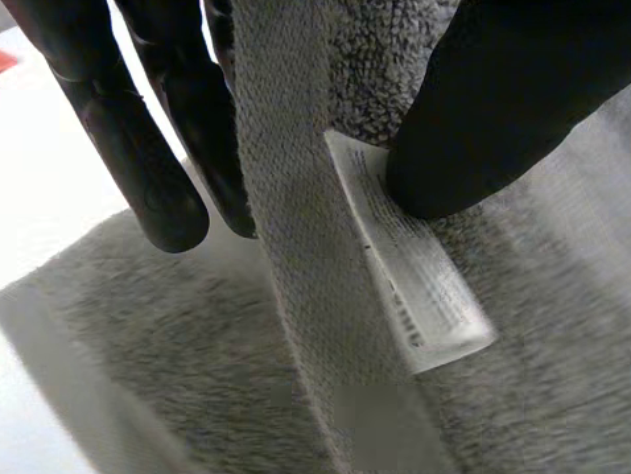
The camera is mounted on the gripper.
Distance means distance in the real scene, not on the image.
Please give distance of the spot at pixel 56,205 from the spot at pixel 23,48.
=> That's roughly 32.7 cm.
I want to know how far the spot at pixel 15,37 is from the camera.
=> Around 54.3 cm.
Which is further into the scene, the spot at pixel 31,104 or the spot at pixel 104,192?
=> The spot at pixel 31,104 is more distant.
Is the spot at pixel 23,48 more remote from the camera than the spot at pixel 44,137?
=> Yes.
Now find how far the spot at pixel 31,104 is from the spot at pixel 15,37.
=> approx 23.5 cm
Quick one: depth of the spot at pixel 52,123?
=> 33.8 cm or so.
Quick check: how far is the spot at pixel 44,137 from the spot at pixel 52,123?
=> They're about 1.8 cm apart.
